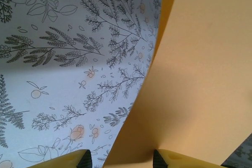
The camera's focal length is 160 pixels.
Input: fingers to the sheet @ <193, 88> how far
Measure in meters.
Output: The gap is 0.05 metres.
